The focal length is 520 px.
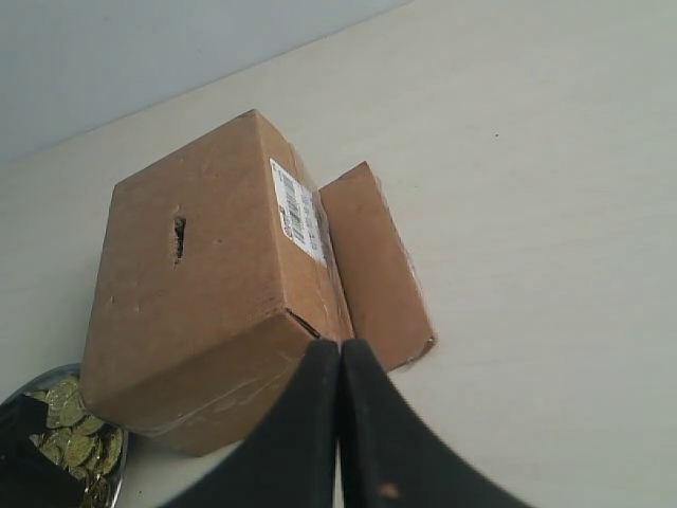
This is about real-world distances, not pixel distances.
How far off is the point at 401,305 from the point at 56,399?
303 mm

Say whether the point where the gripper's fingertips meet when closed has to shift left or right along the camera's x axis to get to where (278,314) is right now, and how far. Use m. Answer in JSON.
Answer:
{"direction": "left", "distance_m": 0.028}

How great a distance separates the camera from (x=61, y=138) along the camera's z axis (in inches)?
31.25

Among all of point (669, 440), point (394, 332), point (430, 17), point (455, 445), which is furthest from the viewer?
point (430, 17)

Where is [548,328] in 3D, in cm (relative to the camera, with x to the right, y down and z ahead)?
(12.1, 5.4, 30.1)

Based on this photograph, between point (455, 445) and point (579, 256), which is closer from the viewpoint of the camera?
point (455, 445)

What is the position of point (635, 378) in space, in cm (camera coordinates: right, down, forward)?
(15.1, 7.3, 26.6)

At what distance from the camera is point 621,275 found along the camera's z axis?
0.984 feet

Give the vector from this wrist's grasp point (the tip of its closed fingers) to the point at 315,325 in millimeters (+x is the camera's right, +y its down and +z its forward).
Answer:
(-11, 17, 158)

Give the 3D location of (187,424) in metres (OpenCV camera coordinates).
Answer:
(-0.089, 0.114, 0.314)

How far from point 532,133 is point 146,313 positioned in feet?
0.976

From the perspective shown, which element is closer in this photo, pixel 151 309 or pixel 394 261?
pixel 151 309

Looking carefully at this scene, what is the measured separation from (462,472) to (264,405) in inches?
10.44

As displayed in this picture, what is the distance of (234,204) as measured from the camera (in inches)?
12.95

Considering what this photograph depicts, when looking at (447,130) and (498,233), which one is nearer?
(498,233)

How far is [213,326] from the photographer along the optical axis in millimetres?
274

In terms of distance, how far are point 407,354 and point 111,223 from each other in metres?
0.232

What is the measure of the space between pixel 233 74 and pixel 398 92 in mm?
271

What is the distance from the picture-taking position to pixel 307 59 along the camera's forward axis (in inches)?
24.14

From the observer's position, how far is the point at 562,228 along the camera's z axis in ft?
1.099

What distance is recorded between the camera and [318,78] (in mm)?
576

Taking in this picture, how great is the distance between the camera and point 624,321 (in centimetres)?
28.4

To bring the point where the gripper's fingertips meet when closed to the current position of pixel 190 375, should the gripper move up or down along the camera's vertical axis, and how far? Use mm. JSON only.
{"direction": "down", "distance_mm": 43}

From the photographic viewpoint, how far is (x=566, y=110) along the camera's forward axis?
1.283 ft

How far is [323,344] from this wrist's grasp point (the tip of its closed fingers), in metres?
0.011

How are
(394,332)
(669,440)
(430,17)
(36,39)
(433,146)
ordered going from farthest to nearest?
1. (36,39)
2. (430,17)
3. (433,146)
4. (394,332)
5. (669,440)

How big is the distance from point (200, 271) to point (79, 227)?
393 millimetres
